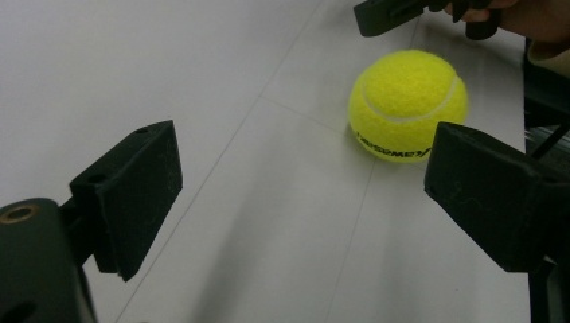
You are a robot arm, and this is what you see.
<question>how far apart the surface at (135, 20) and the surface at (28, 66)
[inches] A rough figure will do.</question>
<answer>3 inches</answer>
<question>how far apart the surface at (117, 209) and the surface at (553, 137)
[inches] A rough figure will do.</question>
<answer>41 inches</answer>
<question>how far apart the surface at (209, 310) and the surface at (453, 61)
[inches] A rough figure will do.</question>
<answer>11 inches</answer>
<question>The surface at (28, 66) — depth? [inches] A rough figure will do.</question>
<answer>8 inches</answer>
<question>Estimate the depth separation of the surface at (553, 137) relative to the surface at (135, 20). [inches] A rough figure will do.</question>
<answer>22 inches</answer>
